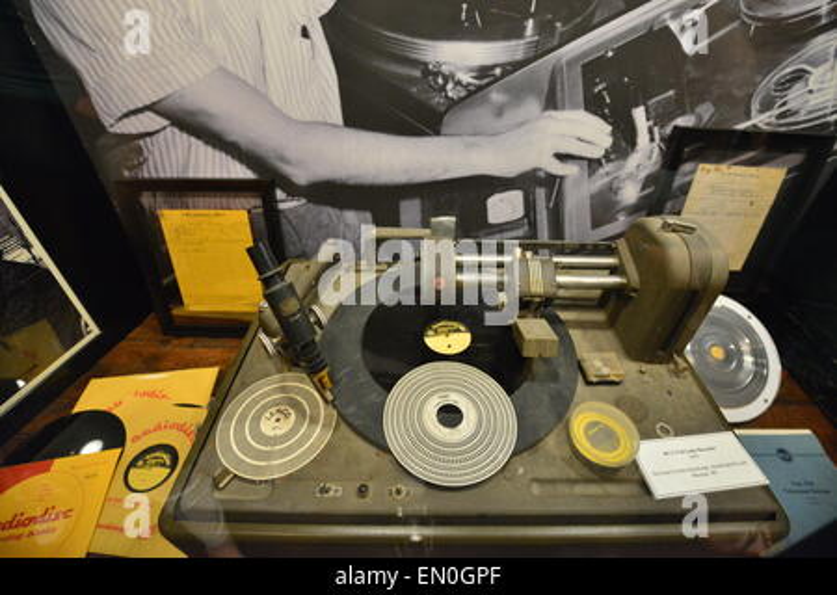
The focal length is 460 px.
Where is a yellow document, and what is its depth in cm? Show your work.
Position in the image: (147, 454)
Endpoints: (125, 556), (166, 372)
Apparent size = √((166 − 125)² + (556 − 372)²) = 189 px
Physical size ≈ 30.7 cm
Depth = focal length × physical size / apparent size = 460 × 30.7 / 189 = 74.7 cm
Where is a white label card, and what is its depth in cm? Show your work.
Position in the image: (696, 465)
Endpoints: (638, 463), (757, 465)
Apparent size = √((757 − 638)² + (465 − 463)²) = 119 px
Physical size ≈ 15.3 cm
Depth = focal length × physical size / apparent size = 460 × 15.3 / 119 = 59.1 cm
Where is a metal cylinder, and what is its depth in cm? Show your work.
Position in the image: (555, 259)
Endpoints: (456, 259), (618, 263)
Apparent size = √((618 − 456)² + (263 − 259)²) = 162 px
Physical size ≈ 26.4 cm
Depth = focal length × physical size / apparent size = 460 × 26.4 / 162 = 75.0 cm
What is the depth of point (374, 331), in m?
0.741
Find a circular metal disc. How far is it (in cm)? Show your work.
Position in the image: (451, 424)
Endpoints: (387, 400), (514, 447)
Apparent size = √((514 − 387)² + (447 − 400)²) = 135 px
Physical size ≈ 17.9 cm
Depth = focal length × physical size / apparent size = 460 × 17.9 / 135 = 61.0 cm
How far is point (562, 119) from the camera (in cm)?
89.1
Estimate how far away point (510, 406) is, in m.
0.629
